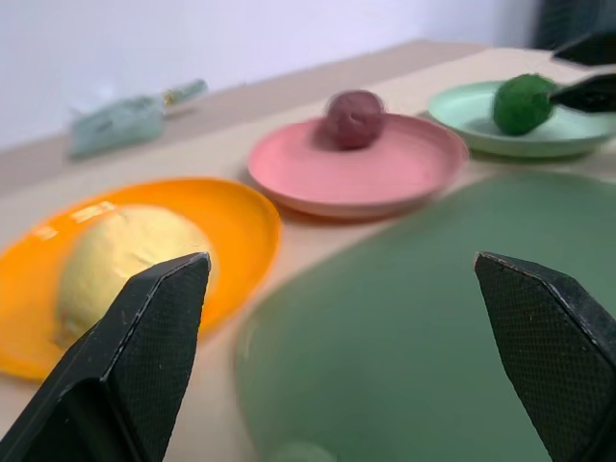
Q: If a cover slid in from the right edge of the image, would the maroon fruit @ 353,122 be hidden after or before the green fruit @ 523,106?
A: after
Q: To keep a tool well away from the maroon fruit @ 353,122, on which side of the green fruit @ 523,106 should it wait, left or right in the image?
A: right
